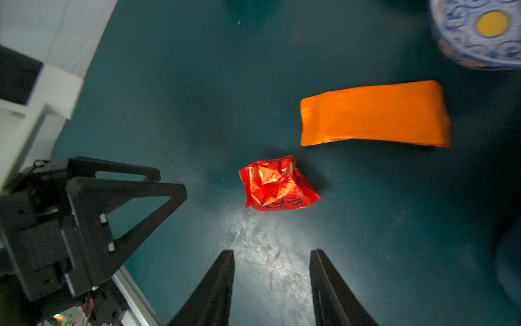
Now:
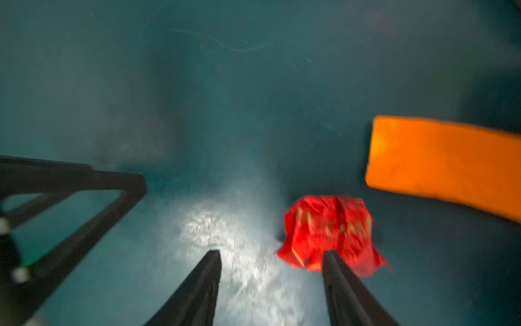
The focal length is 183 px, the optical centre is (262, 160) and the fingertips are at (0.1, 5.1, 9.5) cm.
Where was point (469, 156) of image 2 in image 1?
[360, 107]
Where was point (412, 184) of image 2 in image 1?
[326, 136]
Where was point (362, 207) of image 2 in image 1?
[289, 158]
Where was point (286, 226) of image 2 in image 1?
[243, 180]
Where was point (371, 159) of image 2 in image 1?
[303, 128]
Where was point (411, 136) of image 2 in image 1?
[323, 105]
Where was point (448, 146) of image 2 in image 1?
[346, 104]
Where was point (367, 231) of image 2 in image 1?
[290, 172]
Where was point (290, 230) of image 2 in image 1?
[247, 182]
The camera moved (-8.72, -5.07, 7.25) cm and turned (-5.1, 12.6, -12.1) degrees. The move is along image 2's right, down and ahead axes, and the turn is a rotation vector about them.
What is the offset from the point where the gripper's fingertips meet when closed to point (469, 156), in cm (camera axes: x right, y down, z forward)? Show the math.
Match in image 1: (360, 107)
Lens distortion: small
Corrected for the turn = (360, 107) rotated by (5.1, -12.6, 12.1) degrees = (325, 111)
Disparity in x = 325 − 469 = -144 px
Pixels from centre = 325 − 262 = 63 px
Depth = (focal length × move right − pixels from centre × move ahead) / disparity = (183 × (-8.72) − 63 × 7.25) / (-144) = (-1595.76 − 456.75) / (-144) = -2052.51 / (-144) = 14.3 cm
Right of the camera = (x − centre x) × depth / focal length = (469 − 262) × 14.3 / 183 = 16.2 cm
Down from the camera = (y − centre y) × depth / focal length = (156 − 160) × 14.3 / 183 = -0.3 cm
Offset = (right, down, depth) − fingertips = (16.2, -0.3, 14.3) − (0.1, 5.1, 9.5) = (16.1, -5.4, 4.8) cm
Is that point where the fingertips would close? no
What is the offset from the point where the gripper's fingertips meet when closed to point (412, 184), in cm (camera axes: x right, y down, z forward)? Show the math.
Match in image 1: (326, 136)
Lens distortion: small
Corrected for the turn = (326, 136) rotated by (5.1, -12.6, 12.1) degrees = (289, 130)
Disparity in x = 289 − 412 = -123 px
Pixels from centre = 289 − 262 = 27 px
Depth = (focal length × move right − pixels from centre × move ahead) / disparity = (183 × (-8.72) − 27 × 7.25) / (-123) = (-1595.76 − 195.75) / (-123) = -1791.51 / (-123) = 14.6 cm
Right of the camera ≈ 12.0 cm
Down from the camera ≈ 1.7 cm
Offset = (right, down, depth) − fingertips = (12.0, 1.7, 14.6) − (0.1, 5.1, 9.5) = (11.9, -3.4, 5.1) cm
Is that point where the fingertips would close? no
